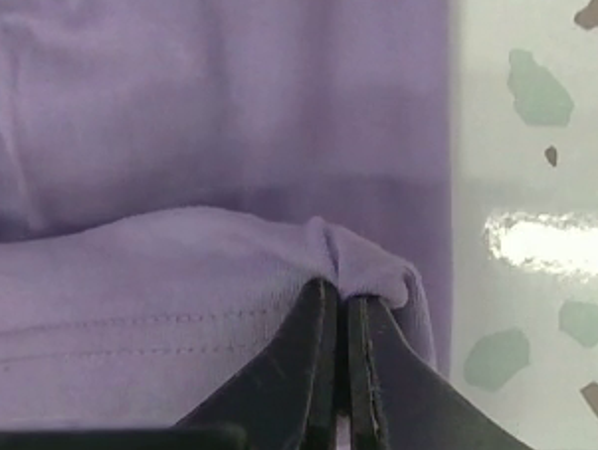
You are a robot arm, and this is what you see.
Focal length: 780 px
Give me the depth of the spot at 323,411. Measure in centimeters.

8.8 cm

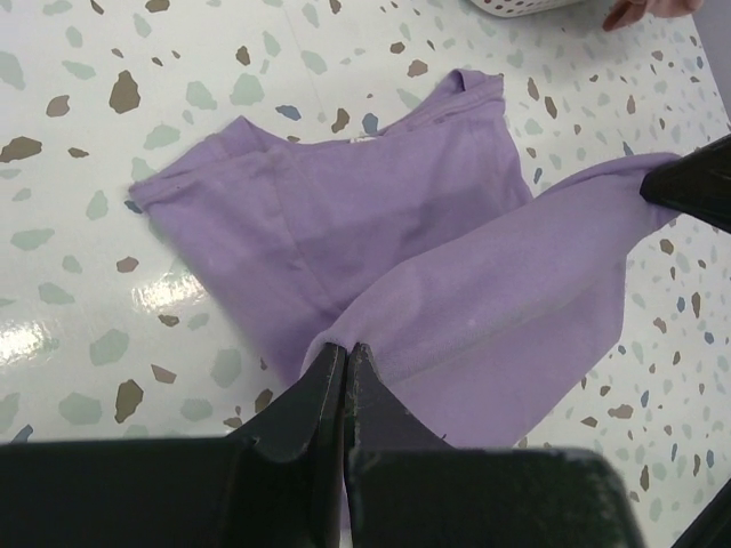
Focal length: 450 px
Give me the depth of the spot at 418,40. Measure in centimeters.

33.4 cm

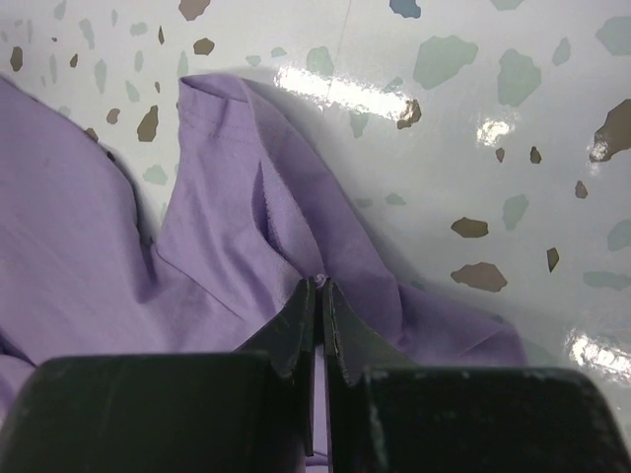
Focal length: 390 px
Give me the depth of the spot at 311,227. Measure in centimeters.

17.4 cm

